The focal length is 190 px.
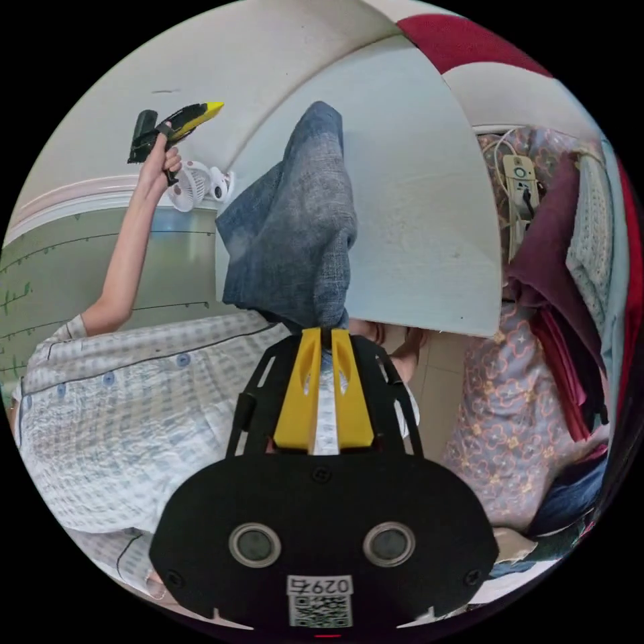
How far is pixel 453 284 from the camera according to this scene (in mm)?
180

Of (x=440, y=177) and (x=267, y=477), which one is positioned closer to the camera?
(x=267, y=477)

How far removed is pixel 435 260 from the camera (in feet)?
0.621

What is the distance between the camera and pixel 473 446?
1.276 feet

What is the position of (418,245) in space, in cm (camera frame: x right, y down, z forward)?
(11.7, -9.9, 20.1)

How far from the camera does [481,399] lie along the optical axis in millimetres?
389

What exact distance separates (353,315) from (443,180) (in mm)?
226

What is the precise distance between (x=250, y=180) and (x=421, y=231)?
24.84 inches

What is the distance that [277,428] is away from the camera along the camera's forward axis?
2.45 inches

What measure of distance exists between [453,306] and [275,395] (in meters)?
0.208

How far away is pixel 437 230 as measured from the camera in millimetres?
178

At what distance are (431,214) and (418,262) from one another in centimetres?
6.2

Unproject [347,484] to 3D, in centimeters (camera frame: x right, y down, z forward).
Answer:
(0.7, 4.4, 4.1)

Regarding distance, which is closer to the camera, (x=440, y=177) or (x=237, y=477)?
(x=237, y=477)

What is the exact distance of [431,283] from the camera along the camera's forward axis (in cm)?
19.8

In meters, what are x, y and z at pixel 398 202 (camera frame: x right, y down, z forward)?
(0.101, -0.163, 0.204)

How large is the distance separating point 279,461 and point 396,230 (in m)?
0.261

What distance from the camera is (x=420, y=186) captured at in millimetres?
177

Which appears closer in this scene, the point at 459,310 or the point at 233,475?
the point at 233,475

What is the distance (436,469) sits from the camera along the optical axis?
4.1 cm

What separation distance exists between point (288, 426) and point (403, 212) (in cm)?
25.9
